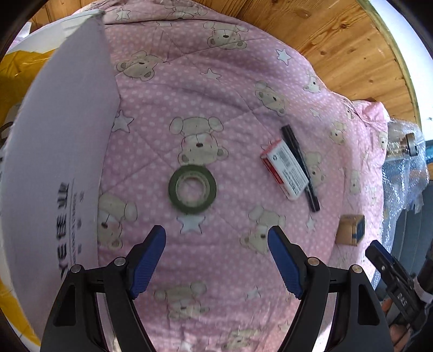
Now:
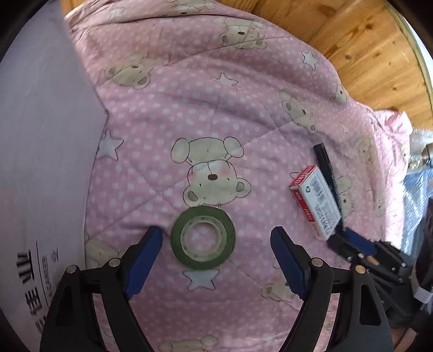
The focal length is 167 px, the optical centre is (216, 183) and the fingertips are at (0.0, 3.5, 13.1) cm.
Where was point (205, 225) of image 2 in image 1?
[194, 179]
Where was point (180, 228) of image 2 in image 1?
[175, 181]
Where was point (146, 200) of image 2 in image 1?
[150, 161]
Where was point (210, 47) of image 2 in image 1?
[200, 48]
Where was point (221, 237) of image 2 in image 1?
[206, 189]
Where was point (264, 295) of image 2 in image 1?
[243, 244]
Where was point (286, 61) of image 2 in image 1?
[262, 58]
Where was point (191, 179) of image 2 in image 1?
[183, 146]
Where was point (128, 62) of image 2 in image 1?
[136, 59]
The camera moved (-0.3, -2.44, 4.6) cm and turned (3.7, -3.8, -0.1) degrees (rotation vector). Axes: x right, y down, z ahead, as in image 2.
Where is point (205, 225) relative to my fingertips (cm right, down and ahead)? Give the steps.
Match in image 1: (194, 179)
Lens distortion: small
Without the rotation = (194, 179) rotated by (-3.7, 3.8, 0.1) degrees = (205, 190)
Disparity in y = 190 - 225 = -35 px
Pixels from centre = 190 - 183 = 7 px
Depth = (focal length * move down - pixels from centre * move ahead) / disparity = (167 * (-2.44) - 7 * 4.6) / (-35) = (-407.48 - 32.2) / (-35) = -439.68 / (-35) = 12.6 cm
Right of the camera ~ -0.8 cm
Down from the camera ~ 3.3 cm
Offset = (right, down, depth) - fingertips = (-0.8, 3.3, 12.6) - (0.0, 3.5, 13.1) = (-0.8, -0.2, -0.5) cm
Would the fingertips close on that exact spot? yes
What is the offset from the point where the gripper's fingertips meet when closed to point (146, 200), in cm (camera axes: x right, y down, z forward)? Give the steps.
Match in image 1: (150, 161)
Lens distortion: too large to triangulate
Estimated depth ~ 11.4 cm
Right of the camera ~ -5.1 cm
Down from the camera ~ 1.3 cm
Offset = (right, down, depth) - fingertips = (-5.1, 1.3, 11.4) - (0.0, 3.5, 13.1) = (-5.1, -2.2, -1.7) cm
Would the fingertips close on that exact spot? no
